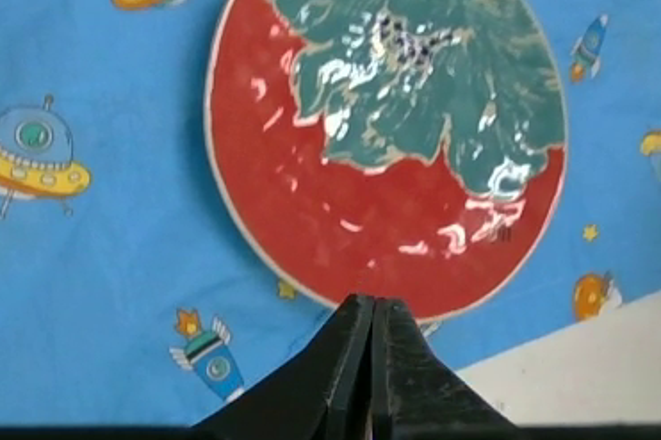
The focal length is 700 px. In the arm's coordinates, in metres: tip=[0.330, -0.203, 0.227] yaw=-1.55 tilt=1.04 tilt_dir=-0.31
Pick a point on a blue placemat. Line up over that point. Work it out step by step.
Blue placemat: pixel (40, 260)
Spot straight below the gripper: (179, 295)
Gap right in the picture ~ -0.060 m
Gap up in the picture ~ 0.016 m
Picture right, in the arm's axes = (cos(yaw), sin(yaw)) = (cos(-1.55), sin(-1.55)) = (0.021, -1.000)
Picture up, in the arm's axes = (-sin(yaw), cos(yaw)) = (1.000, 0.021)
Move = gap right * picture right + gap up * picture up = -0.060 * (0.021, -1.000) + 0.016 * (1.000, 0.021) = (0.015, 0.060) m
New position = tip + move = (0.330, -0.203) + (0.015, 0.060) = (0.345, -0.143) m
Distance to move = sqrt(0.015**2 + 0.060**2) = 0.062 m
Lined up already (within 0.02 m)? 0.062 >= 0.02, so no
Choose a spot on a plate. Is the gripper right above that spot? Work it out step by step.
Plate: pixel (387, 130)
Spot straight below the gripper: (179, 295)
Gap right in the picture ~ 0.106 m
Gap up in the picture ~ 0.087 m
Picture right, in the arm's axes = (cos(yaw), sin(yaw)) = (cos(-1.55), sin(-1.55)) = (0.021, -1.000)
Picture up, in the arm's axes = (-sin(yaw), cos(yaw)) = (1.000, 0.021)
Move = gap right * picture right + gap up * picture up = 0.106 * (0.021, -1.000) + 0.087 * (1.000, 0.021) = (0.089, -0.104) m
New position = tip + move = (0.330, -0.203) + (0.089, -0.104) = (0.419, -0.307) m
Distance to move = sqrt(0.089**2 + (-0.104)**2) = 0.137 m
Lined up (within 0.02 m)? 0.137 >= 0.02, so no
